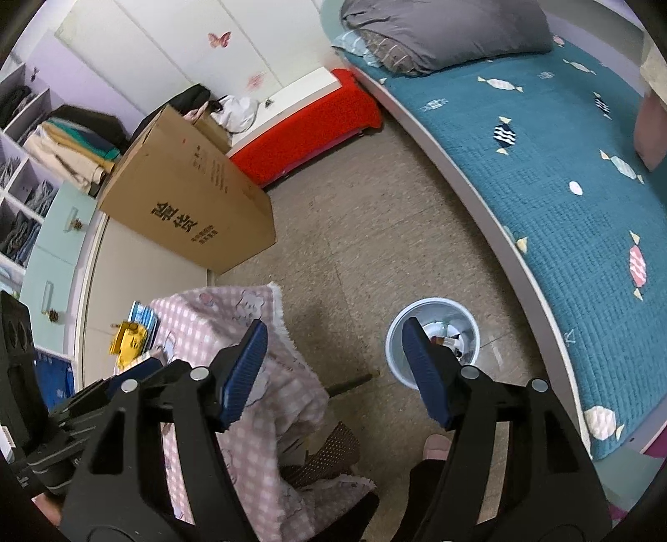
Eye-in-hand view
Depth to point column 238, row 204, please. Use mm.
The camera is 1091 mm from point column 238, row 204.
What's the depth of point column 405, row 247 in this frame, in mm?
Maybe 1005 mm.
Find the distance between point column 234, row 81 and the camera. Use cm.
Around 112.6 cm.
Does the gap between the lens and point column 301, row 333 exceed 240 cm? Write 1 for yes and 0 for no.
0
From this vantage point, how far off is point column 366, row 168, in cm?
About 125.3 cm.
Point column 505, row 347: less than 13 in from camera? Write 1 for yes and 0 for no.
0
